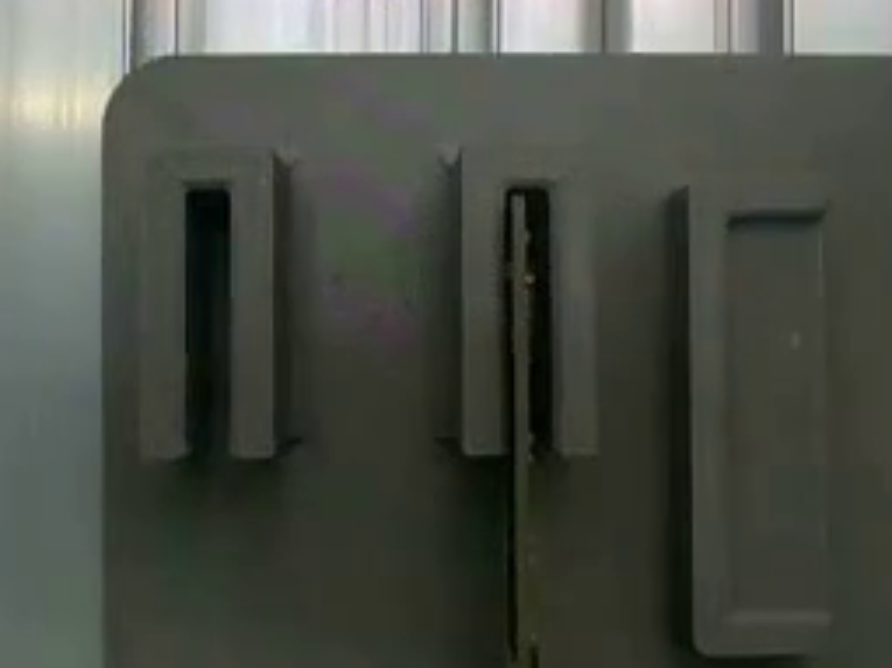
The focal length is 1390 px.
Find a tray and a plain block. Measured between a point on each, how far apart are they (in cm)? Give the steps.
Tray: pixel (334, 627), depth: about 17.7 cm
Plain block: pixel (757, 417), depth: about 17.1 cm
Offset in the image plane: about 5.9 cm
Depth offset = 17.7 - 17.1 = 0.6 cm
Straight-line distance = sqrt(offset in the image plane^2 + depth offset^2) = sqrt(5.9^2 + 0.6^2) = 5.9 cm
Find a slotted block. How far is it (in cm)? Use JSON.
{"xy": [564, 295], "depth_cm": 15.6}
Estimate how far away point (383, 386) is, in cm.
17.8
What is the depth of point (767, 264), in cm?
17.2
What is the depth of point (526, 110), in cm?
17.9
